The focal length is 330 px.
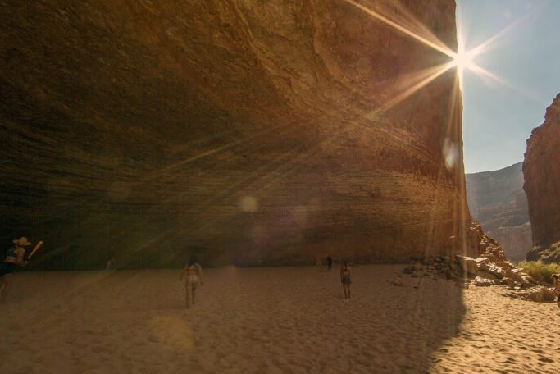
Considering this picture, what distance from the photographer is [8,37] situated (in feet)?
30.0

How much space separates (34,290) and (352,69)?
511 inches

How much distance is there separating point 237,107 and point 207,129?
1.84m

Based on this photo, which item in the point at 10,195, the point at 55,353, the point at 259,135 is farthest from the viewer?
the point at 10,195

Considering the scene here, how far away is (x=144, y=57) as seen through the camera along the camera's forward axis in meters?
9.81

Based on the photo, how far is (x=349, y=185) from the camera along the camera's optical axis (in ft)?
57.0

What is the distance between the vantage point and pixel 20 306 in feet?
29.8

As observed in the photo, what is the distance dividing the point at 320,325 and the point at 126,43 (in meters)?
8.80

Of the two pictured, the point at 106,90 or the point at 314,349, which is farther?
the point at 106,90

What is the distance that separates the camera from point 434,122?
18.8 metres

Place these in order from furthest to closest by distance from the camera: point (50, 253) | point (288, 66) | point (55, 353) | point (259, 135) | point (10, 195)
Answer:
point (50, 253)
point (10, 195)
point (259, 135)
point (288, 66)
point (55, 353)

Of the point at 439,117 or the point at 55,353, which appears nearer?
the point at 55,353

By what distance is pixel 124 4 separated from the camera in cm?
831

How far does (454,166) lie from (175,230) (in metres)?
18.7

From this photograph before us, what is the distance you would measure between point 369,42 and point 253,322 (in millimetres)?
10944

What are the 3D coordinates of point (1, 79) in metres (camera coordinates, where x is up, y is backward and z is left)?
(3.02, -10.51, 7.56)

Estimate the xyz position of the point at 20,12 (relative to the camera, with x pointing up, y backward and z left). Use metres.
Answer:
(4.01, -8.49, 5.76)

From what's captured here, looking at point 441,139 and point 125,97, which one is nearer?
point 125,97

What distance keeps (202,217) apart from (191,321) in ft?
39.4

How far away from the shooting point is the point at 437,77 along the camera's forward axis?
717 inches

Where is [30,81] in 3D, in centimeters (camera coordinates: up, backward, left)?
(304, -1060, 689)

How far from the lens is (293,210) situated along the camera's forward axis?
19267 mm

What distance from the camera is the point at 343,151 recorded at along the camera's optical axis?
15686 mm
